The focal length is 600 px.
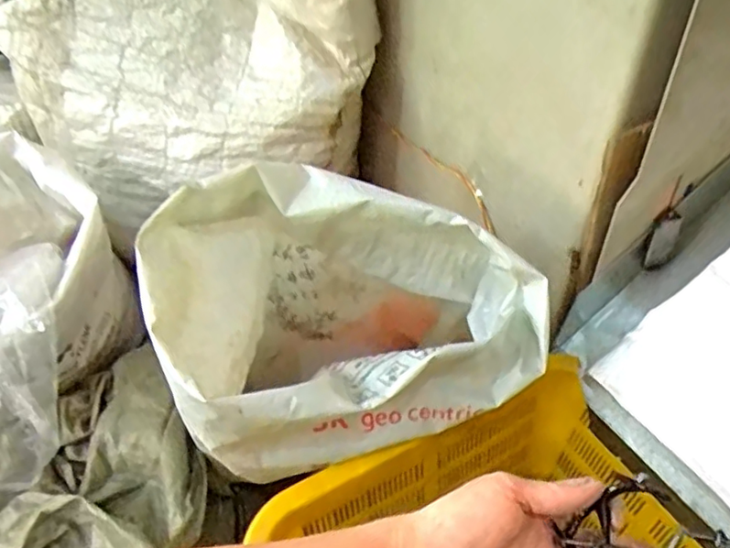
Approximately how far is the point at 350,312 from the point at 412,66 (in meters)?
0.37

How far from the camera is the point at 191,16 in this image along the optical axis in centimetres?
78.2

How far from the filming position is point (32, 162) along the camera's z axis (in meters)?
0.81

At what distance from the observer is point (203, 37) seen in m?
0.83

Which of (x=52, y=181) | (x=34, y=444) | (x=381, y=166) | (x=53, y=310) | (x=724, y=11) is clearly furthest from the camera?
(x=381, y=166)

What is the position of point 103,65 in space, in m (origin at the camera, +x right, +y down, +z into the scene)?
(-0.366, -0.293, 0.851)

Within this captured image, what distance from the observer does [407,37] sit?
855 mm

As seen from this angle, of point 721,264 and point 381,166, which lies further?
point 381,166

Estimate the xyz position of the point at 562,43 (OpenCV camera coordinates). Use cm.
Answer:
(21.9, -25.5, 65.5)

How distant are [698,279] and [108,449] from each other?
74.0 centimetres

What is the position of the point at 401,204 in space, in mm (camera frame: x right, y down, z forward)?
(38, -71, 612)

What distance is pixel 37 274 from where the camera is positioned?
0.71 metres

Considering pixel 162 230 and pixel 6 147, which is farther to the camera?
pixel 6 147

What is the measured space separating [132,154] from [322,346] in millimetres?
387

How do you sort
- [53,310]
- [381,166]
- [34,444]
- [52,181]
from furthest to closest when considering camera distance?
[381,166], [52,181], [53,310], [34,444]

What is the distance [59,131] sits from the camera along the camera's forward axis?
89.2 centimetres

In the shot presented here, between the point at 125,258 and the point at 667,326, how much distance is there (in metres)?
0.80

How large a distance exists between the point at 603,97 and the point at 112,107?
642 millimetres

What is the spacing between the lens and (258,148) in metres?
0.85

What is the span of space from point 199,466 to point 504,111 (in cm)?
58.4

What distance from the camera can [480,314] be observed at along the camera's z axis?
699 millimetres

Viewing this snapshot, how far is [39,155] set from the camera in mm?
818

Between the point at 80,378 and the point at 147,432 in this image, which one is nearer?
the point at 147,432
